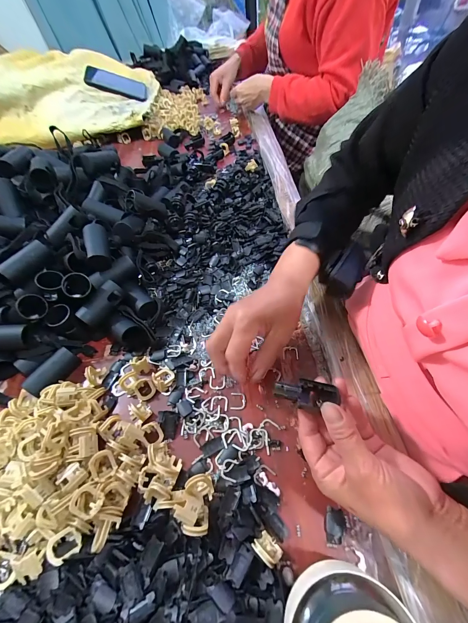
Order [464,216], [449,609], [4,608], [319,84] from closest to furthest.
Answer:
[464,216] < [449,609] < [4,608] < [319,84]

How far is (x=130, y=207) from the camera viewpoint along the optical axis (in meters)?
0.419

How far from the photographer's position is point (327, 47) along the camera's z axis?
1.745 ft

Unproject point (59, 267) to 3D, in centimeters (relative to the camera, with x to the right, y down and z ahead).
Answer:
(-25.6, -6.5, 39.2)

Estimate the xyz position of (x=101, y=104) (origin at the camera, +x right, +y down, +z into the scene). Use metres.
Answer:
(-0.377, -0.588, 0.758)

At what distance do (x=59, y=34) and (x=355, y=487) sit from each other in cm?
204.1

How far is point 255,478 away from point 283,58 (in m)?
0.847

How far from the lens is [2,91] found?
0.698 metres

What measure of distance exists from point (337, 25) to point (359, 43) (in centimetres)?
5.5

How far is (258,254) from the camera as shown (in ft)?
1.366

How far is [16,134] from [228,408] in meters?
0.968

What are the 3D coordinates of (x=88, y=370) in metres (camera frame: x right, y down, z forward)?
(-0.178, 0.072, 0.327)

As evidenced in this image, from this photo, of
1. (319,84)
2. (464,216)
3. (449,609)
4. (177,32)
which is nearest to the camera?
(464,216)

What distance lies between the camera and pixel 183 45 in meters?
0.925

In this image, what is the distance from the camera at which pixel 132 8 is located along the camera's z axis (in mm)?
1240

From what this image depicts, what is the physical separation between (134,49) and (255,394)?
1927 mm

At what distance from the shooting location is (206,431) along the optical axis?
11.22 inches

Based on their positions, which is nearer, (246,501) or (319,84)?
(246,501)

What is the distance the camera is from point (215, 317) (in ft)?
1.191

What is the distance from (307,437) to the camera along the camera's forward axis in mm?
227

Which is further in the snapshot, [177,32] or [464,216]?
[177,32]

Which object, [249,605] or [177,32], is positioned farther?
[177,32]

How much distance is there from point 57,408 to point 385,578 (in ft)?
1.115
